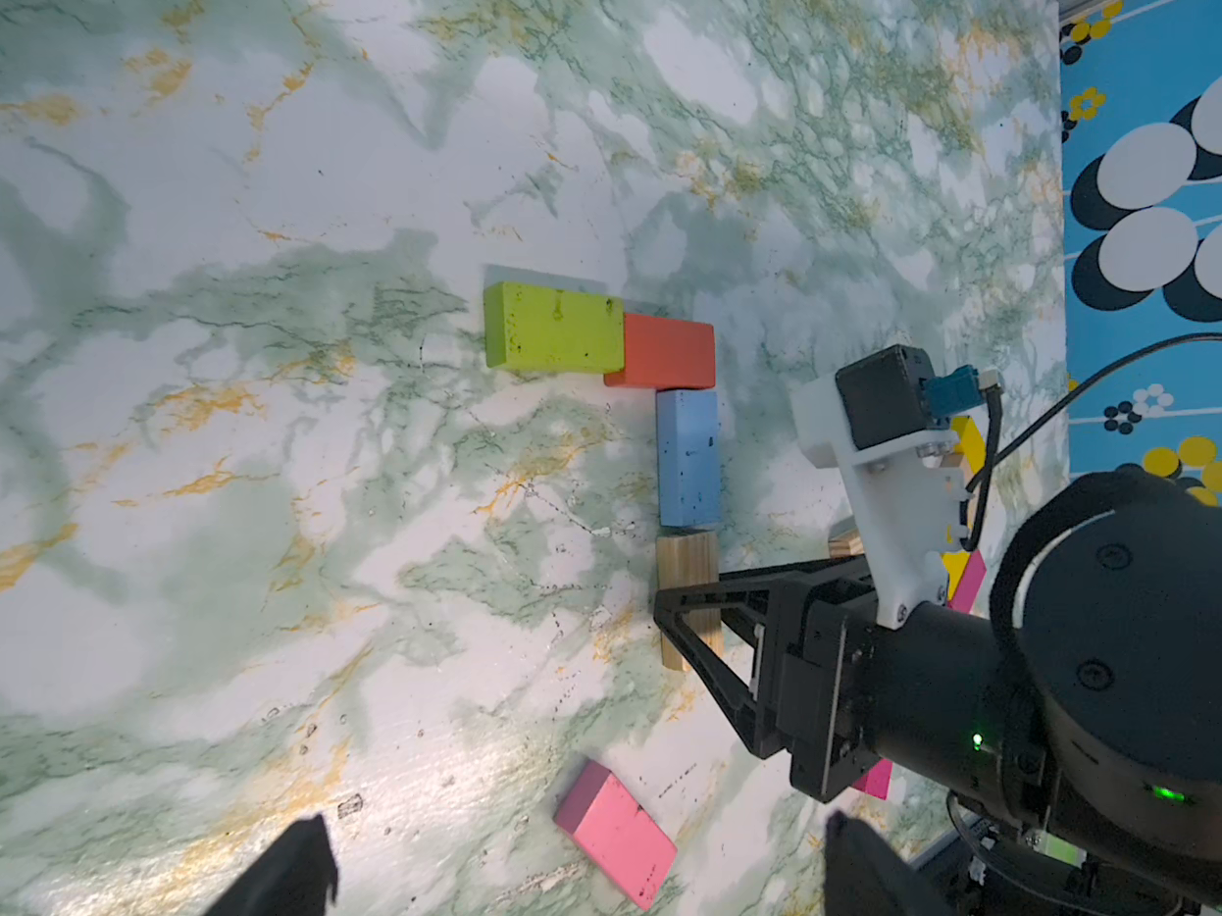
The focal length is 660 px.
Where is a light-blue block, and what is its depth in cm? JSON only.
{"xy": [687, 409], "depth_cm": 31.3}
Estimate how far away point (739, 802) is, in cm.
35.4
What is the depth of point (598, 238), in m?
0.299
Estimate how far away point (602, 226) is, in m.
0.300
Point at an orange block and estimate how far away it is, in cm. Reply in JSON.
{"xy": [667, 348], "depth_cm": 30.3}
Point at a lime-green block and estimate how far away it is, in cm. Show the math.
Location: (549, 328)
Endpoints: (552, 371), (555, 290)
Size in the image = sqrt((555 - 552)**2 + (371 - 290)**2) = 81 px
Real size ~ 3.1 cm
Distance from the camera = focal length * real size / size in the image = 660 * 3.1 / 81 = 25.3 cm
